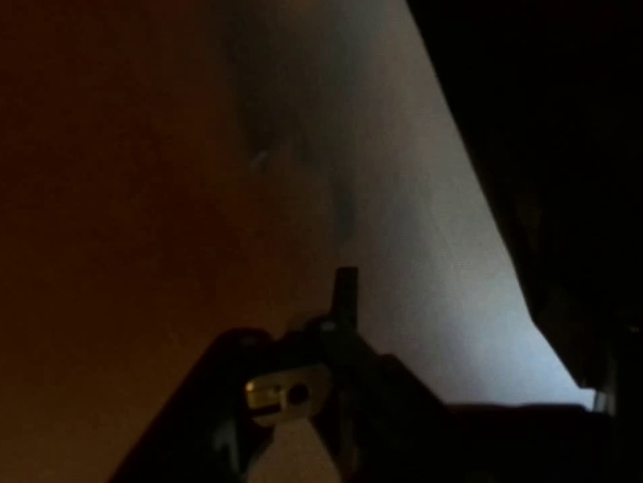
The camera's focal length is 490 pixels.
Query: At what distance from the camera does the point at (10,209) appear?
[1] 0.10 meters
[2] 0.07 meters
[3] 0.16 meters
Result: [3] 0.16 meters
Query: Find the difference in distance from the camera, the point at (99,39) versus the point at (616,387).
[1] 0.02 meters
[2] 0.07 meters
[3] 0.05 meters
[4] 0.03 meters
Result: [2] 0.07 meters
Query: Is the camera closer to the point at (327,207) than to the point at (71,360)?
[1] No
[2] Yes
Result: [1] No
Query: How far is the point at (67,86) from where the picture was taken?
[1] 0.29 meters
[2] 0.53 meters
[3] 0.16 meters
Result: [3] 0.16 meters
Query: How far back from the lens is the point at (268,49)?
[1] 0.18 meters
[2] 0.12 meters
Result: [1] 0.18 meters
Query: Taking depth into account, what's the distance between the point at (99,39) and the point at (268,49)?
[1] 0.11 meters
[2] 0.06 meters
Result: [2] 0.06 meters
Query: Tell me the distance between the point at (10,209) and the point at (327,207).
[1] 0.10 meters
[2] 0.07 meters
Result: [1] 0.10 meters
